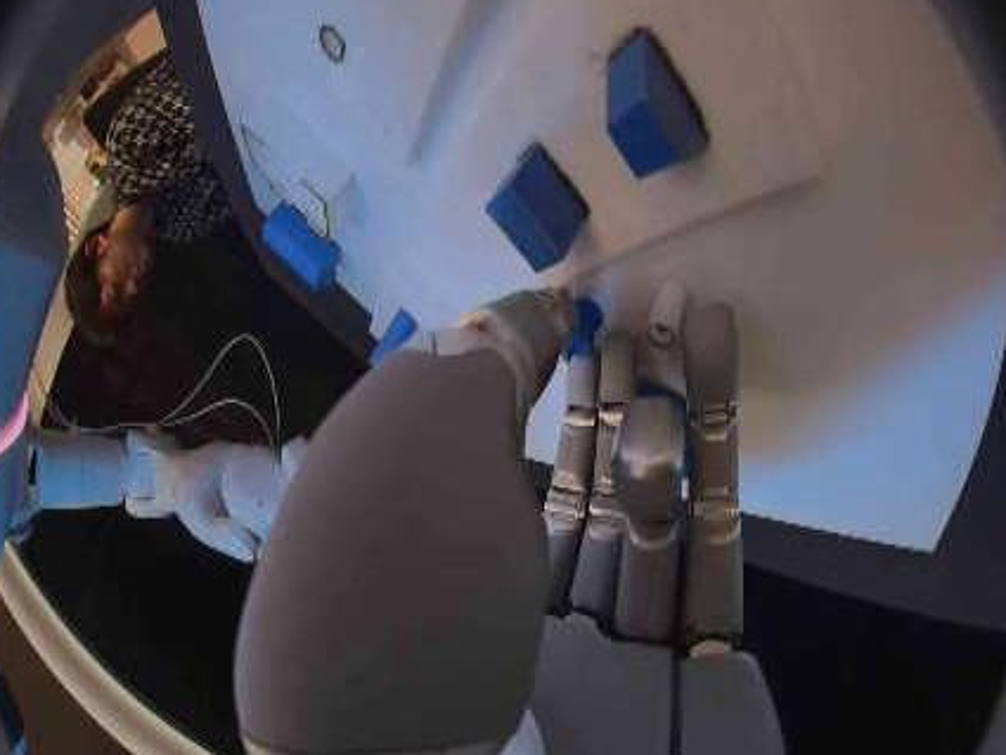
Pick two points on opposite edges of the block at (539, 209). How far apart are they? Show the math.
Real size ≈ 2.1 cm
Endpoints: (510, 174), (570, 247)
Apparent size = √((570 − 510)² + (247 − 174)²) = 94 px
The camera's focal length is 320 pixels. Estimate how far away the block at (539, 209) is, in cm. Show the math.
Depth = focal length × real size / apparent size = 320 × 2.1 / 94 = 7.1 cm
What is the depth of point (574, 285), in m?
0.11
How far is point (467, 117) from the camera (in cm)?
7.7
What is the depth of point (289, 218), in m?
0.19
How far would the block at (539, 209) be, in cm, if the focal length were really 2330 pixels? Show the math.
Depth = focal length × real size / apparent size = 2330 × 2.1 / 94 = 52.1 cm
